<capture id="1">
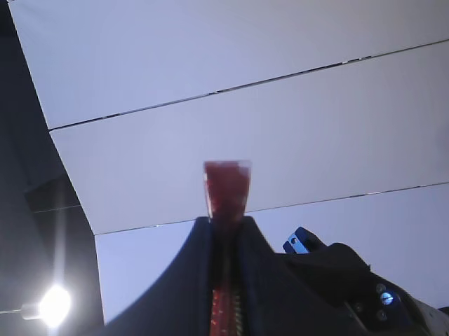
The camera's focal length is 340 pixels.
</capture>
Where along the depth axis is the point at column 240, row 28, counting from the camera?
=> 718 millimetres
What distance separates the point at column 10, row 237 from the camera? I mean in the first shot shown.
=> 1887 millimetres
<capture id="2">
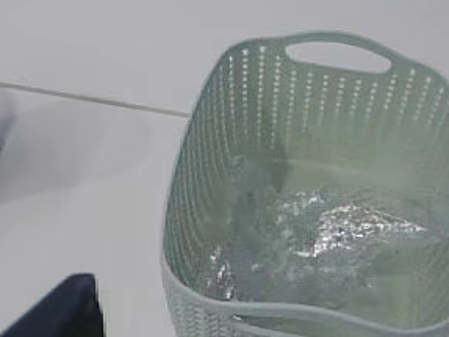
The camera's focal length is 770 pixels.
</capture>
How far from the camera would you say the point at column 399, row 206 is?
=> 428 millimetres
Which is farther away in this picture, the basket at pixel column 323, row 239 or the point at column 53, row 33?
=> The point at column 53, row 33
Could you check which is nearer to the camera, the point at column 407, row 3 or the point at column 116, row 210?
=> The point at column 116, row 210
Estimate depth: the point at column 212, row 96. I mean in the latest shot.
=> 466 millimetres
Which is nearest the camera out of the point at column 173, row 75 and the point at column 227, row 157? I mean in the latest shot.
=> The point at column 227, row 157
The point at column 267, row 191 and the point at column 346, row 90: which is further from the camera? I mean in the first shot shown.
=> The point at column 267, row 191
